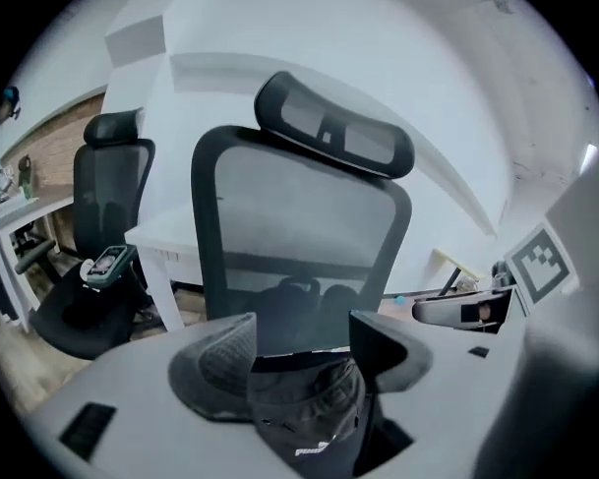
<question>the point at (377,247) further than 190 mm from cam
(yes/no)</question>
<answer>Yes.</answer>
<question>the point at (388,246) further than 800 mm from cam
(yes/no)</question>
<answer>No.</answer>
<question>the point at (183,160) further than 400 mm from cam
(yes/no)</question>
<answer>Yes.</answer>
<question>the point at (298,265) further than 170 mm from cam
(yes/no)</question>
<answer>Yes.</answer>
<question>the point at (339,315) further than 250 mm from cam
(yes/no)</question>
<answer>Yes.</answer>
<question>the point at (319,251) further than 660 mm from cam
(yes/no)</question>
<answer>No.</answer>
